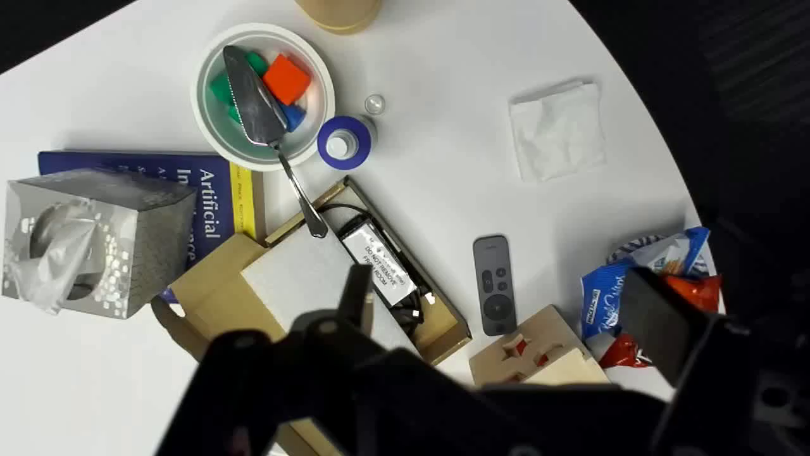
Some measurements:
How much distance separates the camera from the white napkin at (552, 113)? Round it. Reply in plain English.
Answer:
Seen from the camera, the white napkin at (552, 113) lies at a depth of 56 centimeters.
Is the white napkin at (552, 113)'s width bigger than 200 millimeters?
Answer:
no
